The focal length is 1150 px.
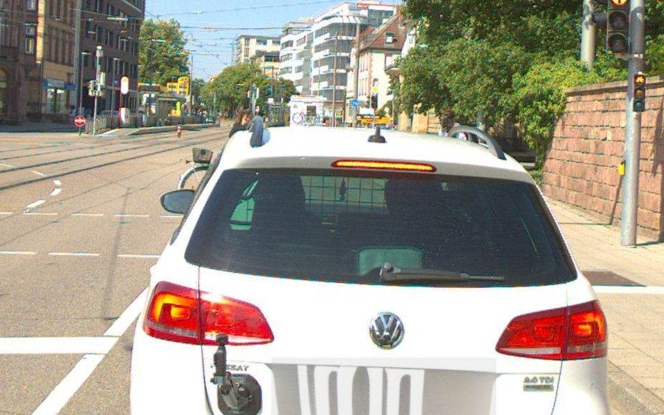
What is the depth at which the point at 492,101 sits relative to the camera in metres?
38.3

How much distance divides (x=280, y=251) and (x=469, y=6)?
2630 cm

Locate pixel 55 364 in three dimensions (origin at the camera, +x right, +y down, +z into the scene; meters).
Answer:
(-1.64, 0.88, 6.92)

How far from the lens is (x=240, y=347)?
3.62m

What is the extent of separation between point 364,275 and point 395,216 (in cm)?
25

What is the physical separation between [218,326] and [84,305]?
17.5 feet

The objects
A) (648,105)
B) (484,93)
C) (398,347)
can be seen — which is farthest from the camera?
(484,93)

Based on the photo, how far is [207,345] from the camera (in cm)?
373

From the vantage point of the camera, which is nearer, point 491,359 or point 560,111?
point 491,359

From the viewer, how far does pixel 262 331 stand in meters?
3.67

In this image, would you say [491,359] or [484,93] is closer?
[491,359]

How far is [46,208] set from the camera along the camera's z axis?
17655 millimetres

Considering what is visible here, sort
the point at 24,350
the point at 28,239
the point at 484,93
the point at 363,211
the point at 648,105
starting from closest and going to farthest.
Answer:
1. the point at 363,211
2. the point at 24,350
3. the point at 28,239
4. the point at 648,105
5. the point at 484,93

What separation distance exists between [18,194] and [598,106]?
404 inches

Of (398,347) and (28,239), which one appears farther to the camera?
(28,239)

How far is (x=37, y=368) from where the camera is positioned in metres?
6.83

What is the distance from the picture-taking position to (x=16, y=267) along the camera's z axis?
11.0m

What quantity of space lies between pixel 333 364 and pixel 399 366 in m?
0.23

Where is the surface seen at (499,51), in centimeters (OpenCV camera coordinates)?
(557, -495, 3810)

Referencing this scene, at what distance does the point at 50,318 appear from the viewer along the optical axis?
8.39m

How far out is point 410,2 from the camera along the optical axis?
28.8 metres

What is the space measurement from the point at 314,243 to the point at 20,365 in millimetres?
3737

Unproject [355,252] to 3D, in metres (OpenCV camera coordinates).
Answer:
(0.08, 0.14, 3.80)
